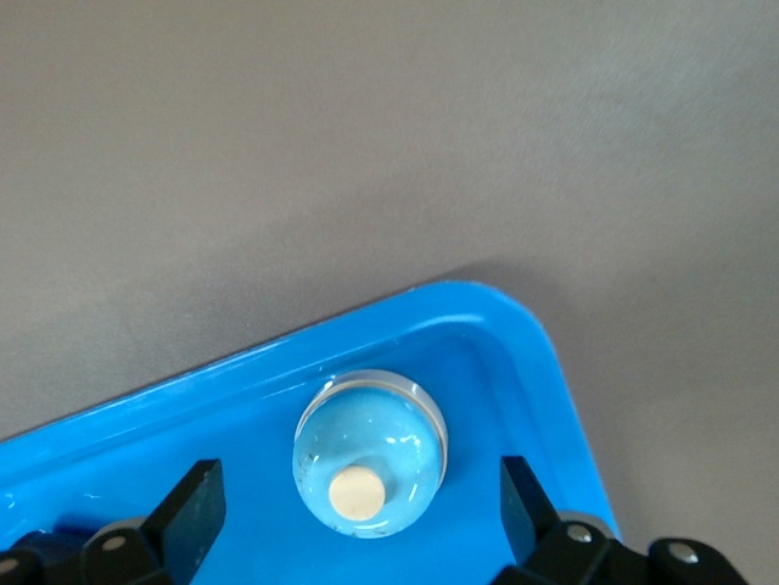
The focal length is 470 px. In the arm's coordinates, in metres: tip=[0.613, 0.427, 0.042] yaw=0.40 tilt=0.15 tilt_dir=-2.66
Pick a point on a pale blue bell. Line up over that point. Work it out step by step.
Pale blue bell: pixel (369, 453)
Going straight down, the gripper lands at: (363, 462)
Gap right in the image ≈ 0.001 m
Gap up in the image ≈ 0.001 m
Image right, in the arm's axes = (cos(yaw), sin(yaw)) = (cos(0.40), sin(0.40)) = (0.921, 0.389)
Image up, in the arm's axes = (-sin(yaw), cos(yaw)) = (-0.389, 0.921)
Move = gap right × image right + gap up × image up = 0.001 × (0.921, 0.389) + 0.001 × (-0.389, 0.921) = (0.001, 0.001) m
Goal = tip + move = (0.613, 0.427) + (0.001, 0.001) = (0.614, 0.428) m
Distance to move = √(0.001² + 0.001²) = 0.001 m
Lined up before the move (within 0.02 m)? 0.001 < 0.02, so yes
